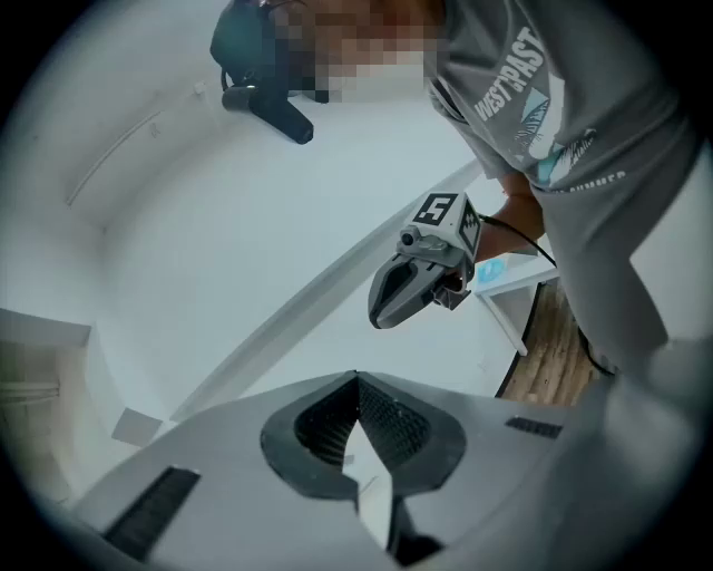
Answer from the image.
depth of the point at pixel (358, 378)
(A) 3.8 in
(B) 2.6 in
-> (A)
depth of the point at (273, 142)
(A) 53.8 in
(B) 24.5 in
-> (B)
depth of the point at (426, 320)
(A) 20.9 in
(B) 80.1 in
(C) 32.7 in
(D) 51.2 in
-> (C)
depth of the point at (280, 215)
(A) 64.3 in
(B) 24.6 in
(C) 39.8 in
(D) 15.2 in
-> (B)
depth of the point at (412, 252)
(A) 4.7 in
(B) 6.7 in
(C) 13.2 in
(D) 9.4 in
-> (D)
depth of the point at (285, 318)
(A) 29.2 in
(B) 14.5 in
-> (A)
